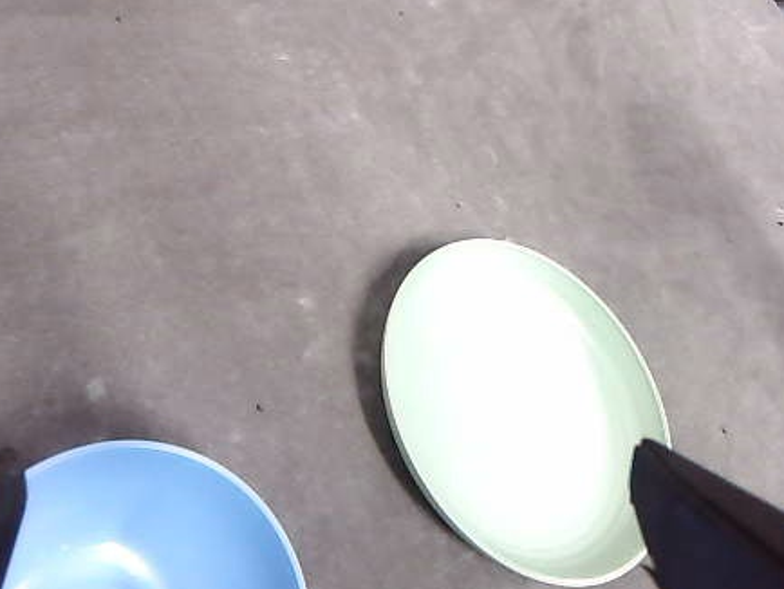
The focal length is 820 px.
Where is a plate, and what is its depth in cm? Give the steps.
Position in the image: (521, 405)
Edge pixels: (443, 248), (609, 581)
Apparent span = √((609 - 443)² + (581 - 248)²) = 372 px
Real span ≈ 20.1 cm
Depth = focal length × real span / apparent span = 820 × 20.1 / 372 = 44.3 cm
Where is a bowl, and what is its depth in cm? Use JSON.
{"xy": [147, 577], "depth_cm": 34.2}
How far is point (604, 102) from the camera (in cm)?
68.3
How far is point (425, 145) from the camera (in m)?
0.553
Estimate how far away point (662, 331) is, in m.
0.580
